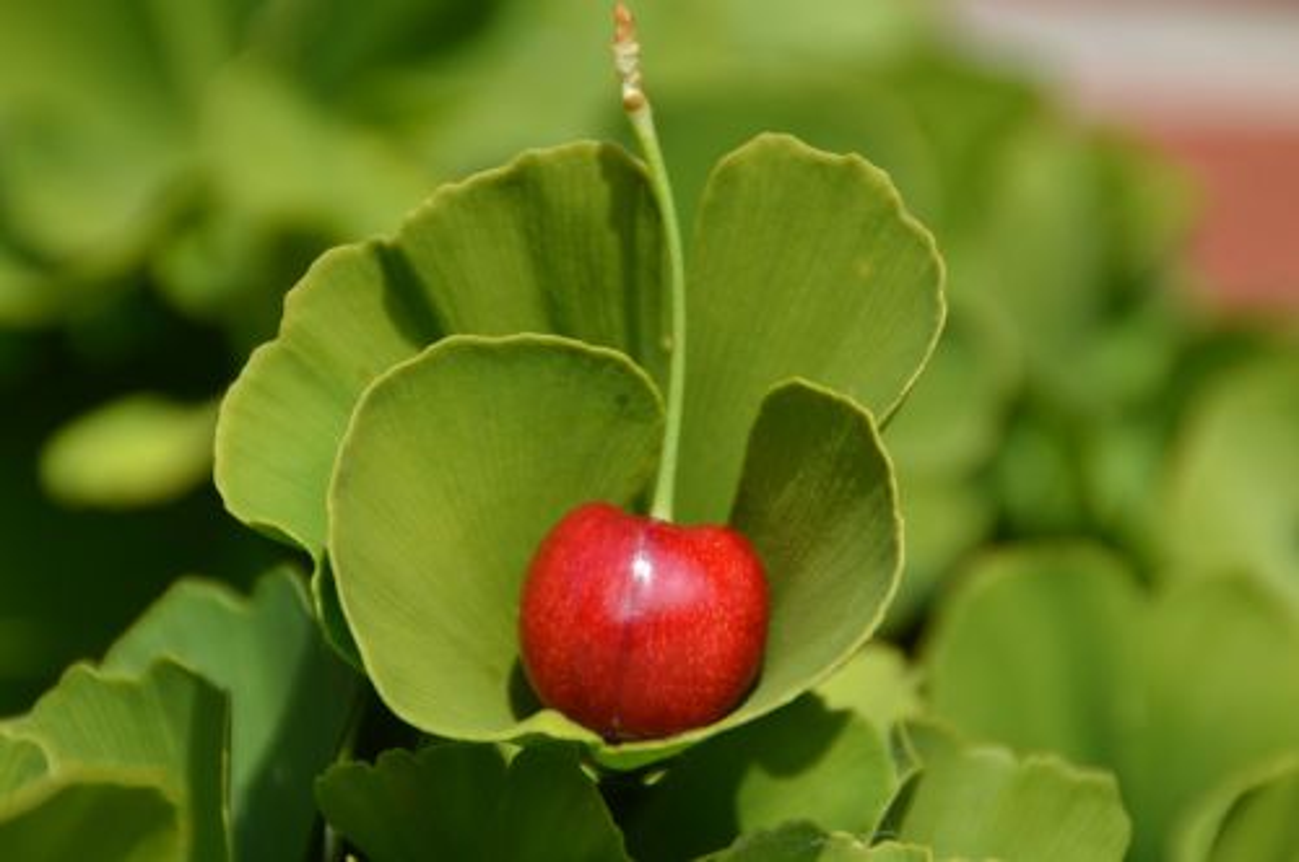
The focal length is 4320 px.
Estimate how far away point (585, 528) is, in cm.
38.8
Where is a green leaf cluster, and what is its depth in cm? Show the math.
Pixel: (570, 411)
Endpoints: (232, 510), (939, 307)
Apparent size = sqrt((939 - 232)^2 + (510 - 307)^2) = 736 px
True size ≈ 6.7 cm
Distance from the camera = focal length * true size / apparent size = 4320 * 6.7 / 736 = 39.3 cm
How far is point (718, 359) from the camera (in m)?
0.401
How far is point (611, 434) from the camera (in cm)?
39.2
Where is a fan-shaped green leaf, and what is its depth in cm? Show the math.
Pixel: (429, 294)
Endpoints: (216, 455), (643, 180)
Apparent size = sqrt((643 - 216)^2 + (455 - 180)^2) = 508 px
True size ≈ 4.6 cm
Distance from the camera = focal length * true size / apparent size = 4320 * 4.6 / 508 = 39.1 cm
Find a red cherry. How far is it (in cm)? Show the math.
Pixel: (643, 621)
Endpoints: (520, 611), (765, 634)
Apparent size = sqrt((765 - 520)^2 + (634 - 611)^2) = 246 px
True size ≈ 2.2 cm
Distance from the camera = focal length * true size / apparent size = 4320 * 2.2 / 246 = 38.6 cm
